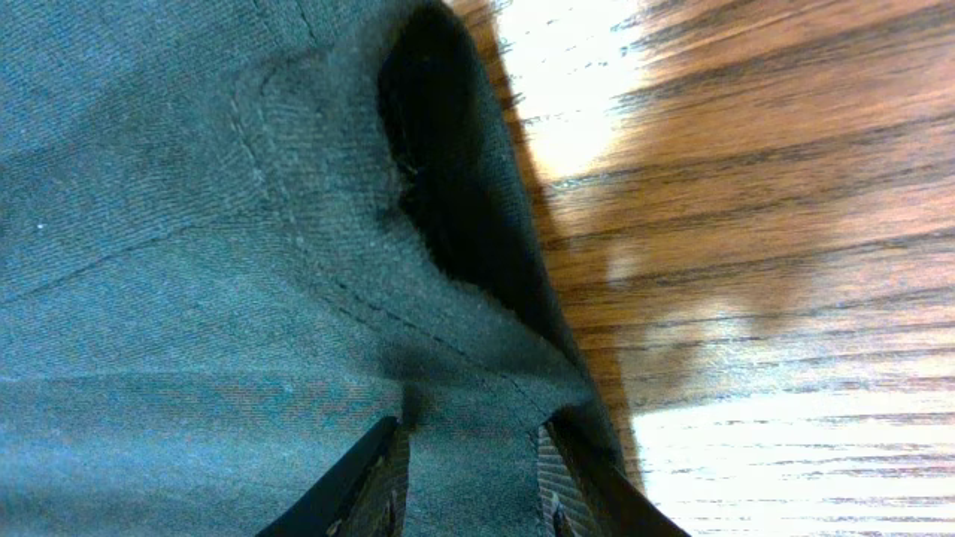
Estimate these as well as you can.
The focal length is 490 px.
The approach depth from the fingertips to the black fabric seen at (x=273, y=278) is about 0.8 cm.
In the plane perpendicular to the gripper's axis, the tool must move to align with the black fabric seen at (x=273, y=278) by 3.6 cm left and 3.2 cm up.
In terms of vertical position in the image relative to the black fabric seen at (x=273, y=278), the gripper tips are further down.
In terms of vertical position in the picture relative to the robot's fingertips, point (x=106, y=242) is further up.
